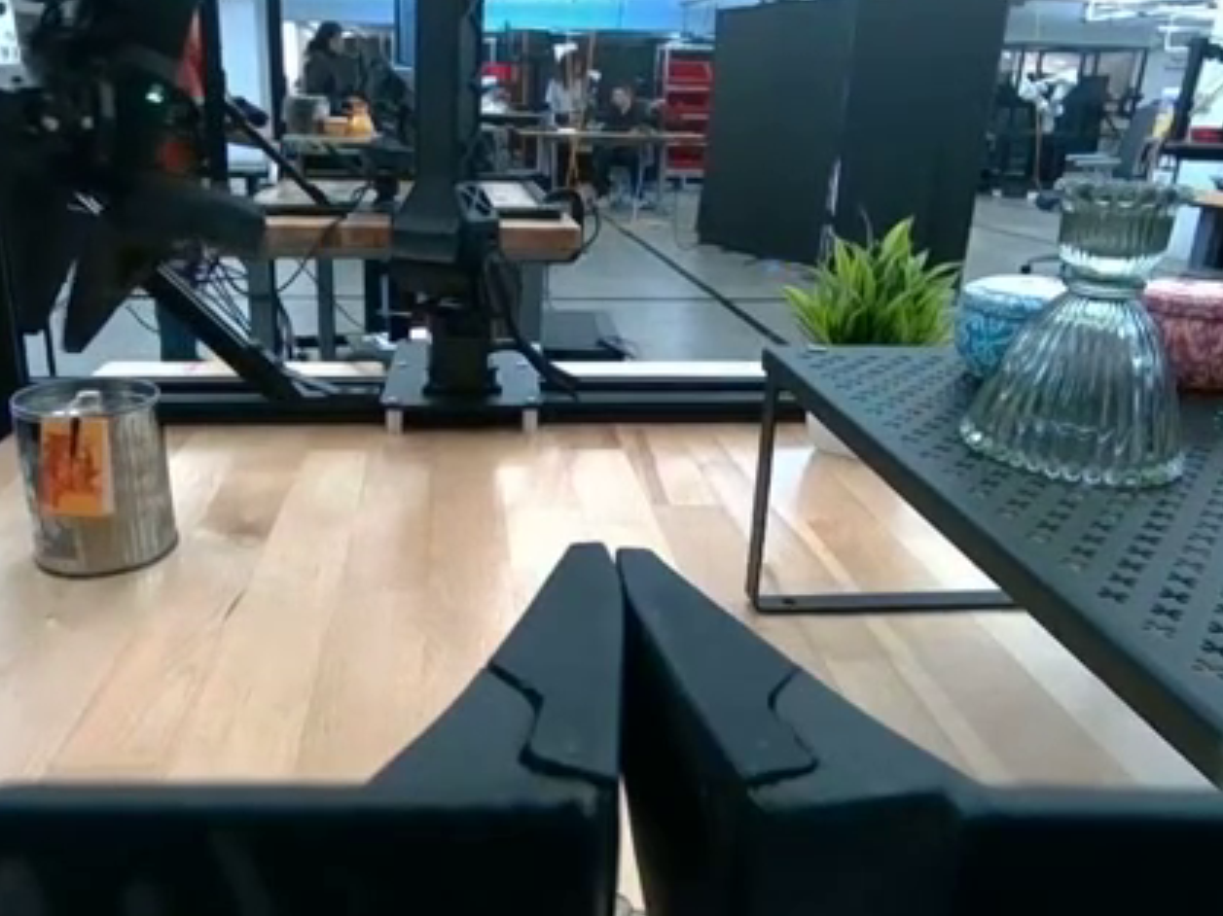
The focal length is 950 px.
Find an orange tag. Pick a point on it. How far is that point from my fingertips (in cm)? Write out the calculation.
Where the fingertips would meet: pixel (622, 599), depth ~ 10.9 cm
Orange tag: pixel (77, 450), depth ~ 49.8 cm
Forward = object depth - fingertip depth = 49.8 - 10.9 = 38.9 cm
Right of the fingertips ~ -24.9 cm
Down from the fingertips ~ -1.2 cm
Total distance = sqrt(forward**2 + right**2 + down**2) = sqrt(38.9**2 + (-24.9)**2 + (-1.2)**2) = 46.2 cm
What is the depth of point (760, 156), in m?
4.505
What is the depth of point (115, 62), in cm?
43.8
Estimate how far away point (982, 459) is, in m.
0.321
